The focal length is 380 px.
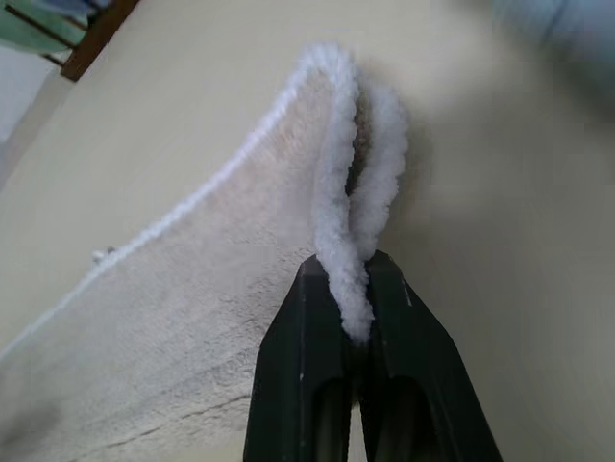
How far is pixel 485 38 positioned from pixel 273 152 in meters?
0.074

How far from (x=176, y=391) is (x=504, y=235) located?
0.389 feet

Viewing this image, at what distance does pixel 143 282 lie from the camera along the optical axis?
17.7 cm

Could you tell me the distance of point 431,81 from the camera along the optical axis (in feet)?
0.373

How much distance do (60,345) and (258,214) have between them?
0.171 m

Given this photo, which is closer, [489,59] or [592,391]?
[592,391]

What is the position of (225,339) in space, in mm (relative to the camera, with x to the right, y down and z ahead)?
(-26, 36, 126)

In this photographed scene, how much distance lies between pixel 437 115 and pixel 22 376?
28.2 centimetres

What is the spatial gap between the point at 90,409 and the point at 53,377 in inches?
2.25

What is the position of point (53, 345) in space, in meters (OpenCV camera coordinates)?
(-0.150, 0.069, 0.226)

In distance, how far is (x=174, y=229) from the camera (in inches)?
6.46

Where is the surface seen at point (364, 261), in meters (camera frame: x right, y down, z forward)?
(0.012, 0.006, 0.076)

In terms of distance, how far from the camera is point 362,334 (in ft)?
0.214

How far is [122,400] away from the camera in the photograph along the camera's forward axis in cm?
16.0

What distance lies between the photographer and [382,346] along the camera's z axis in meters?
0.061

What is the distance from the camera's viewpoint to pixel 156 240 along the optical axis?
0.174 meters

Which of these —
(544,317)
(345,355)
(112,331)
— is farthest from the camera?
(112,331)

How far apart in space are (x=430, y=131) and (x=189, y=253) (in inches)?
4.03

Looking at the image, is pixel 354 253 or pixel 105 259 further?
pixel 105 259

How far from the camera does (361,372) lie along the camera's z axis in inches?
2.60

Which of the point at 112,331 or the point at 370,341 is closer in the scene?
the point at 370,341

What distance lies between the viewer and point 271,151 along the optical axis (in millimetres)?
133

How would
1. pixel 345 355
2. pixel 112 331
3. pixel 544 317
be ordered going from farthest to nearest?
pixel 112 331 > pixel 544 317 > pixel 345 355
